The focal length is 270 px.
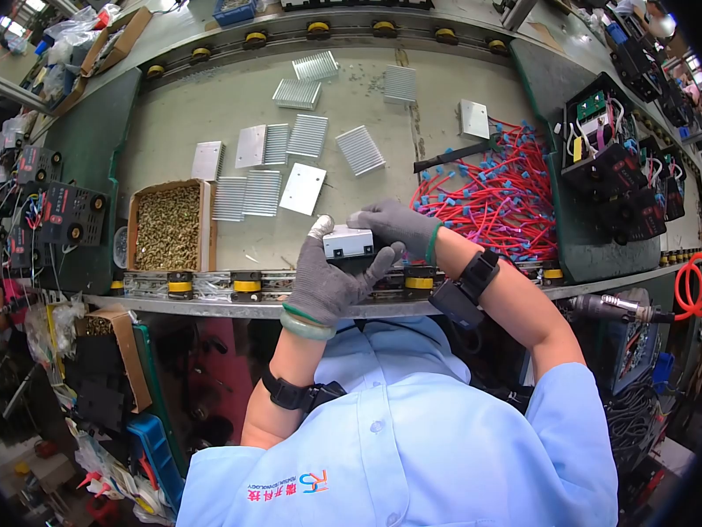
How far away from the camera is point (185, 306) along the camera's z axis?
0.41 m

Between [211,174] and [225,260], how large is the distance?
0.578 feet

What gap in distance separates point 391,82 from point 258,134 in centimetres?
28.6

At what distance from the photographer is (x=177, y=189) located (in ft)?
1.49

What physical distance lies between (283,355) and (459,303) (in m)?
0.22

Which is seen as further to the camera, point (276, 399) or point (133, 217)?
point (133, 217)

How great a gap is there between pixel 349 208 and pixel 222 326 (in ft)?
2.01

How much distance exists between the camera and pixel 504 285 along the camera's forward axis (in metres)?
0.28

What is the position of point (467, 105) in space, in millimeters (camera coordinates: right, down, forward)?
(251, -328, 455)

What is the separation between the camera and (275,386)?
298 mm

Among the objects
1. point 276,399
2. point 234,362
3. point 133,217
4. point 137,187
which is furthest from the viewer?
point 234,362

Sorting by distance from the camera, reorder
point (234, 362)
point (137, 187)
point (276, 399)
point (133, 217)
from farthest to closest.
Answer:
1. point (234, 362)
2. point (137, 187)
3. point (133, 217)
4. point (276, 399)

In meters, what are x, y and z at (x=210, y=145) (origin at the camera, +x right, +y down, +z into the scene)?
(-0.286, -0.242, 0.458)

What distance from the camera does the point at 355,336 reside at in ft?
1.56

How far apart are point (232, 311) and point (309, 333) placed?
0.588 feet

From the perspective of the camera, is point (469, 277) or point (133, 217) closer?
point (469, 277)

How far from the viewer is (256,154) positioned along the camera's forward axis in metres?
0.44

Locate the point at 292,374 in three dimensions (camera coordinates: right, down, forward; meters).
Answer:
(-0.069, 0.136, 0.302)

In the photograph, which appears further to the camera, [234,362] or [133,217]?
[234,362]

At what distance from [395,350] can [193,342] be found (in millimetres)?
628

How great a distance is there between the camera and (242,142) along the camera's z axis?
17.61 inches

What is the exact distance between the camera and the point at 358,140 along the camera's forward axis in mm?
457

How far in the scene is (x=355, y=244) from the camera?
0.33 metres
